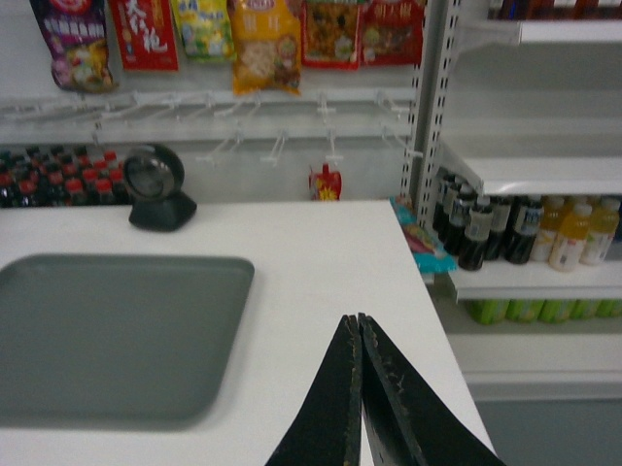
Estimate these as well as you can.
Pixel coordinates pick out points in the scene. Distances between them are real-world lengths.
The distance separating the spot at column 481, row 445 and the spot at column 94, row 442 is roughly 37.6 cm.
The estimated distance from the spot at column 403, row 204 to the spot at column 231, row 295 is 79.4 cm.
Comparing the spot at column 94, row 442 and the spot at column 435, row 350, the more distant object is the spot at column 435, row 350.
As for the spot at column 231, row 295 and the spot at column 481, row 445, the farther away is the spot at column 231, row 295.
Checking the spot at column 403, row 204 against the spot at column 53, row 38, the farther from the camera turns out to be the spot at column 403, row 204.
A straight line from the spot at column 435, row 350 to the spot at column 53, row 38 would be 107.5 cm long.
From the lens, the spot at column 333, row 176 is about 110.0 cm away.
